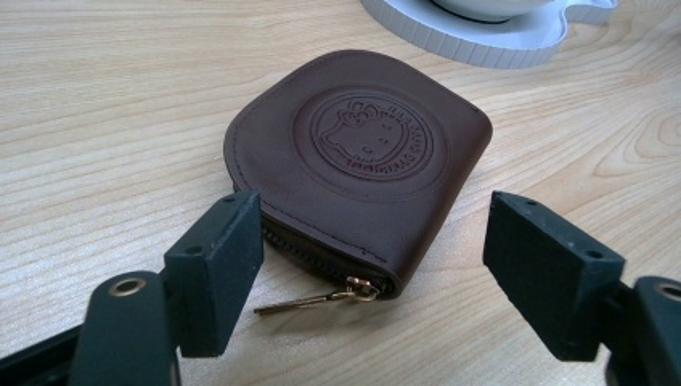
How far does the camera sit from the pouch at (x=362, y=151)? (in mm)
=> 133
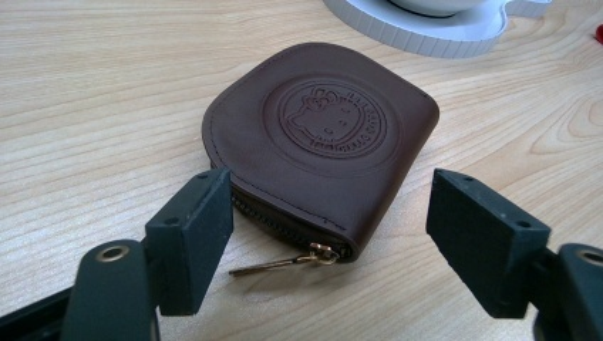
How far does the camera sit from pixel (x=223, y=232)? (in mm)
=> 89
